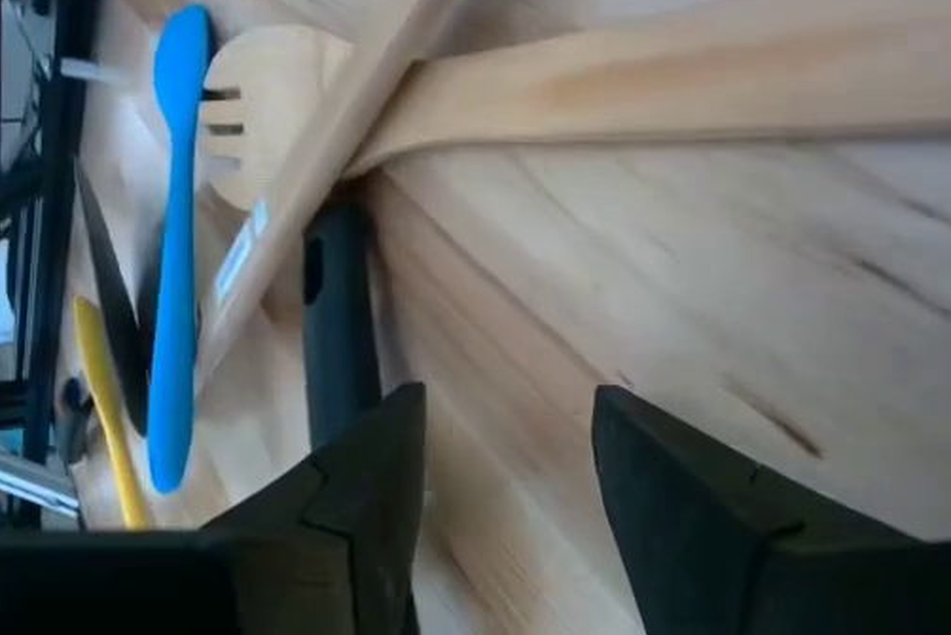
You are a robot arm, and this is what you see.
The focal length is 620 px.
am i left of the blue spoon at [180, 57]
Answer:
No
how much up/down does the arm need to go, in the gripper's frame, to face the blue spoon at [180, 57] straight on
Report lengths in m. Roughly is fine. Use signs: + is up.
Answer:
+0.06
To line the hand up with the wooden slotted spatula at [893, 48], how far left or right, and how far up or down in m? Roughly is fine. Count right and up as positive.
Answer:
(+0.05, +0.06)
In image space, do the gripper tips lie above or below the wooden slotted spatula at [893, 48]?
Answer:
Below
